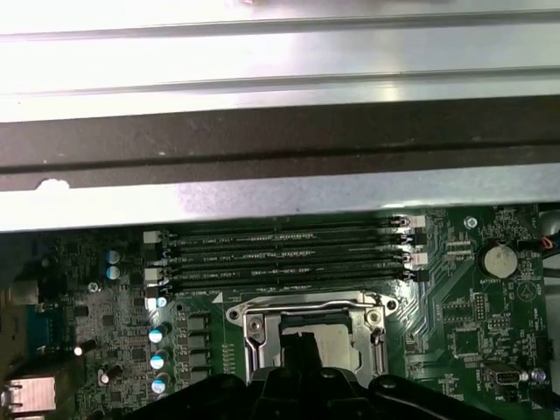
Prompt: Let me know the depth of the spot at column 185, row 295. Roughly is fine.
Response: 0.21 meters

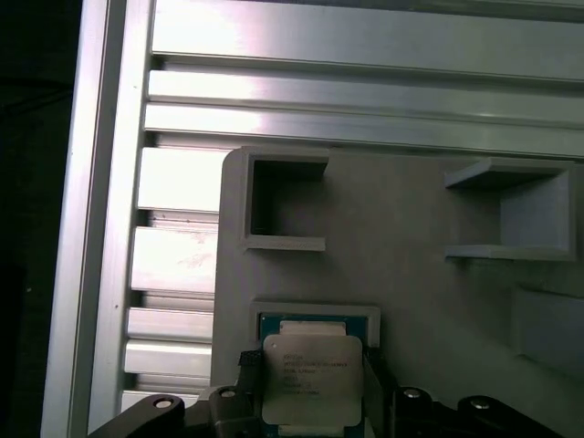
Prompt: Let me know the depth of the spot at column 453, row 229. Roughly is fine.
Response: 0.17 meters

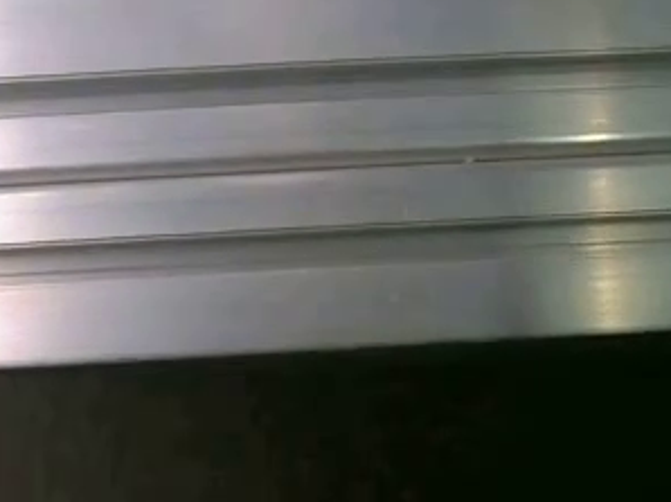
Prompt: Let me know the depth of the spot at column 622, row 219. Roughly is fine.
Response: 0.23 meters

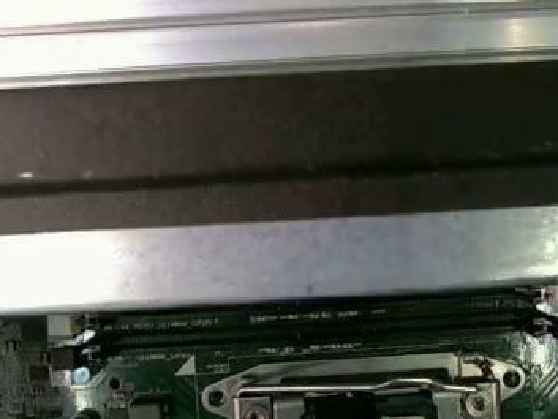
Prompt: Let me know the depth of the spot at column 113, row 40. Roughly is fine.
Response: 0.23 meters

